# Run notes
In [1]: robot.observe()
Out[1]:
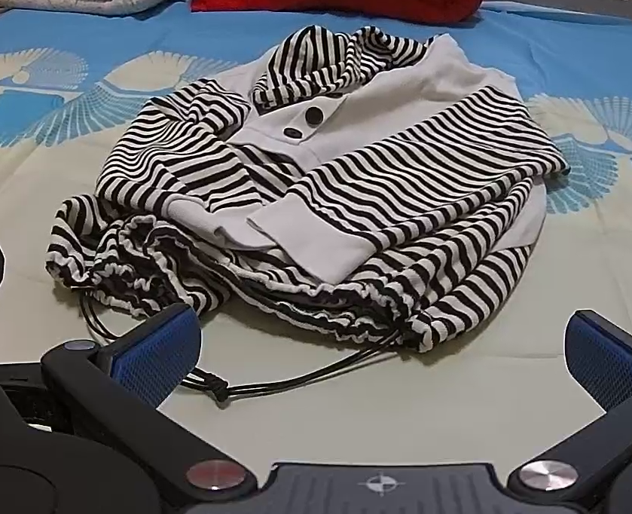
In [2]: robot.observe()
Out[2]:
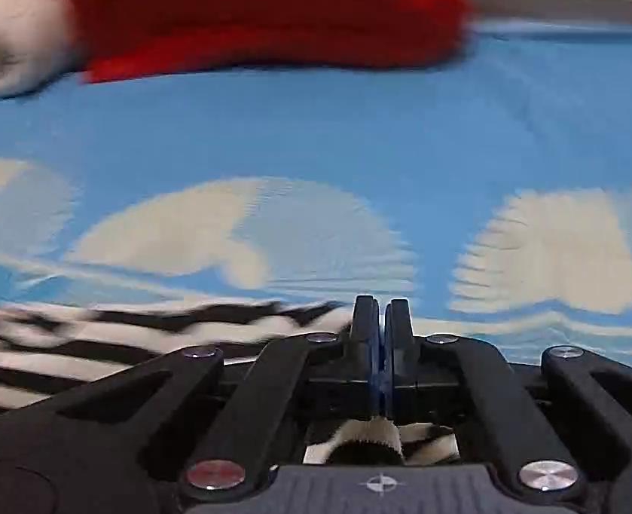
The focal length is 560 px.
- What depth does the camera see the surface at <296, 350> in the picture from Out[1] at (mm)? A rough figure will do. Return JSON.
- {"value_mm": 408}
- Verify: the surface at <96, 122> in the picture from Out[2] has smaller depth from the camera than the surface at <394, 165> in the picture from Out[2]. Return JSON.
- {"value": false}
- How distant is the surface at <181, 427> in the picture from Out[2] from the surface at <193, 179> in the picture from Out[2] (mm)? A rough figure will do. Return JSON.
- {"value_mm": 464}
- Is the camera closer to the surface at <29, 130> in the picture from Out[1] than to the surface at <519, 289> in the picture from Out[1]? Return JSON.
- {"value": false}
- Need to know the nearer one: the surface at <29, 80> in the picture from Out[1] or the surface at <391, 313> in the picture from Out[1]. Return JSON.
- {"value": "surface at <391, 313> in the picture from Out[1]"}
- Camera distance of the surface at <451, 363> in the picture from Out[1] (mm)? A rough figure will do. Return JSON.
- {"value_mm": 397}
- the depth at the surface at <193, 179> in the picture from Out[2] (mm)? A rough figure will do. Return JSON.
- {"value_mm": 521}
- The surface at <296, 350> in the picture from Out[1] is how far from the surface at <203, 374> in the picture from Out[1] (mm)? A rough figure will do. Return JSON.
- {"value_mm": 71}
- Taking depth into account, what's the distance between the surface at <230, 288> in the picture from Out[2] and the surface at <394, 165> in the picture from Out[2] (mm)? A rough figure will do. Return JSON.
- {"value_mm": 199}
